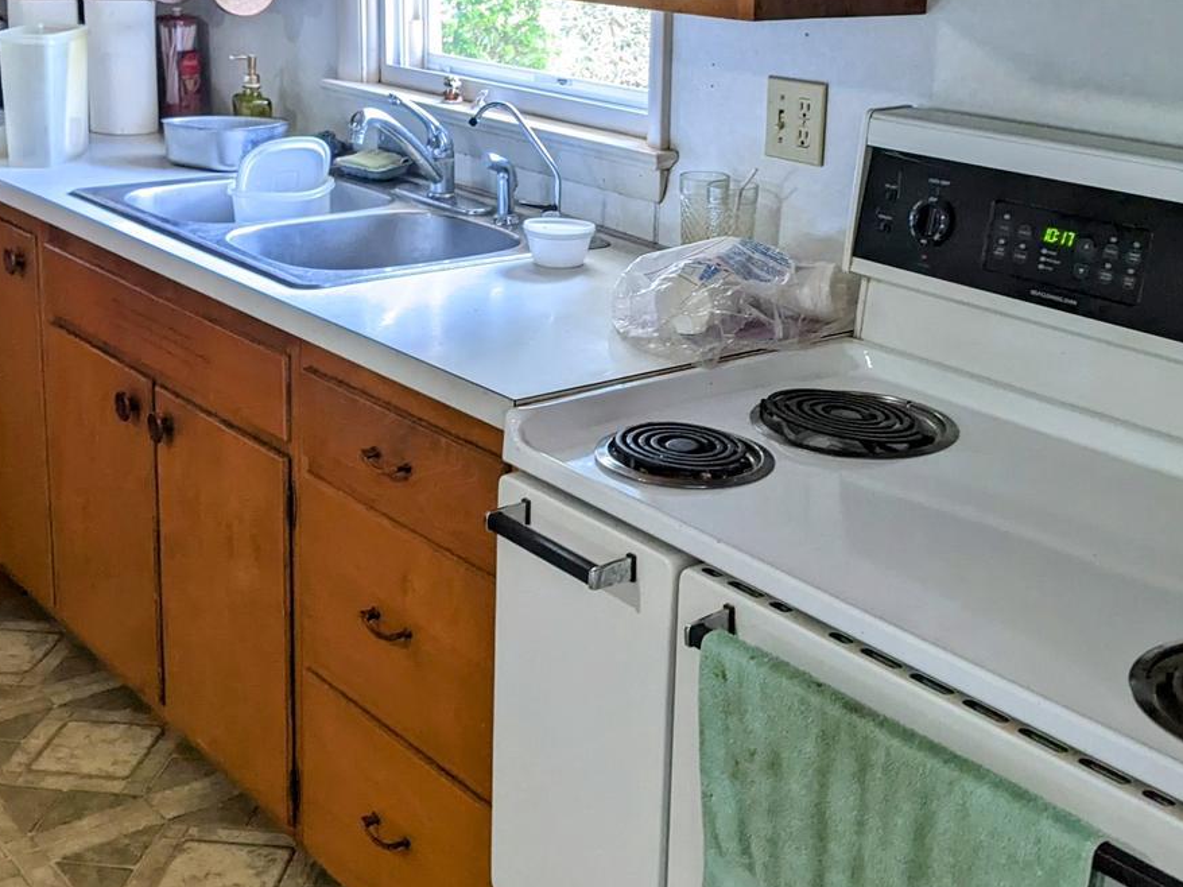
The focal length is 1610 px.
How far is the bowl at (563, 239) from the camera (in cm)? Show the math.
Endpoints: (521, 231), (596, 231)
Physical size ≈ 11.1 cm
Size in pixels = 596 - 521 = 75 px
Depth = focal length * physical size / size in pixels = 1610 * 11.1 / 75 = 238.3 cm
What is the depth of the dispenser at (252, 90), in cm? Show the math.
Endpoints: (251, 54), (251, 118)
Physical size ≈ 13.4 cm
Size in pixels = 118 - 54 = 64 px
Depth = focal length * physical size / size in pixels = 1610 * 13.4 / 64 = 337.1 cm
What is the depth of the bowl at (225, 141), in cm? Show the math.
Endpoints: (162, 128), (286, 134)
Physical size ≈ 24.4 cm
Size in pixels = sqrt((286 - 162)^2 + (134 - 128)^2) = 124 px
Depth = focal length * physical size / size in pixels = 1610 * 24.4 / 124 = 316.8 cm
